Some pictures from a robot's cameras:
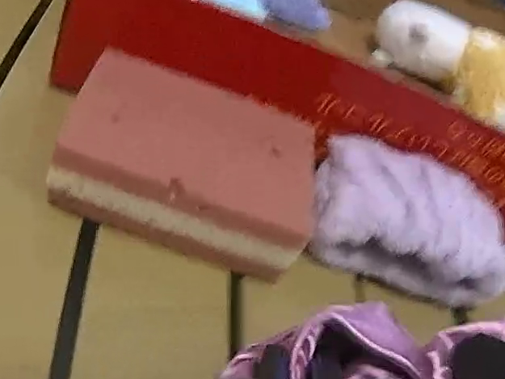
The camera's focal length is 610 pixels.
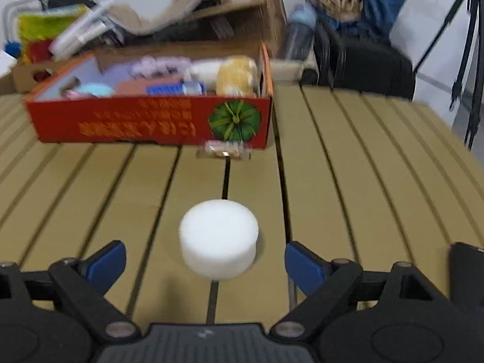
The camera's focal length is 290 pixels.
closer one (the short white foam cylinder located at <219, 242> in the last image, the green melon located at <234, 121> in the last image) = short white foam cylinder
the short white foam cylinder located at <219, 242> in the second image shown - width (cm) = 5.9
